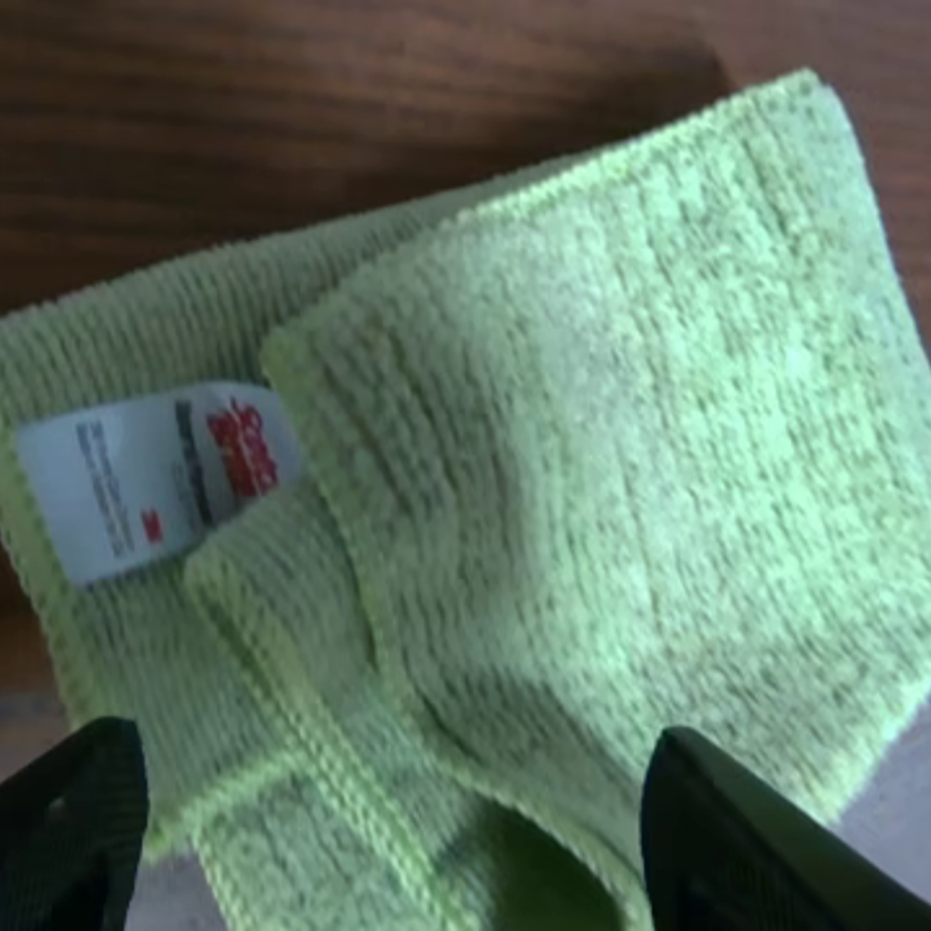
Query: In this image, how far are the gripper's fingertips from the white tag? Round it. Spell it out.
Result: five centimetres
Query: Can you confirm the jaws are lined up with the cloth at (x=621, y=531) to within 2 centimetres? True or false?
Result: false
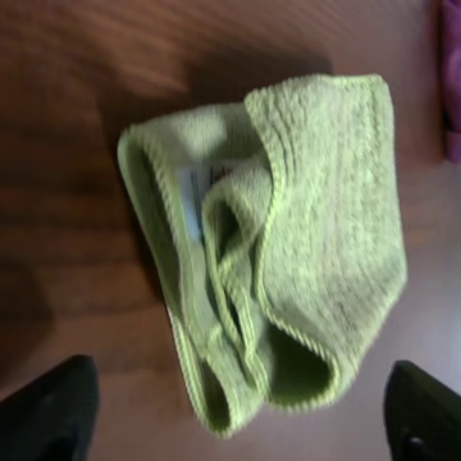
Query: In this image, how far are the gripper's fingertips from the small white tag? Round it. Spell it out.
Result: six centimetres
